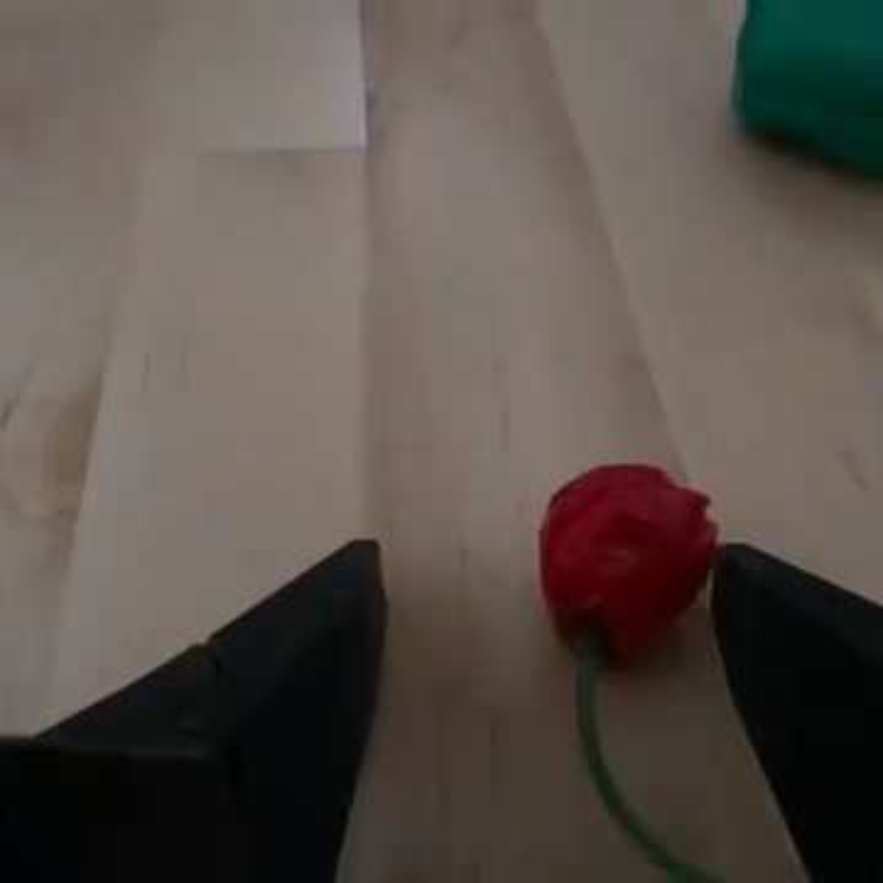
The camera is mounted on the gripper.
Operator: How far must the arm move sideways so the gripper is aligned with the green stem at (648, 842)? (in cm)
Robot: right by 1.1
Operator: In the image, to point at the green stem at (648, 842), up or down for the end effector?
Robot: down
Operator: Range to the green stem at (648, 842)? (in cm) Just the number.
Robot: 9.6
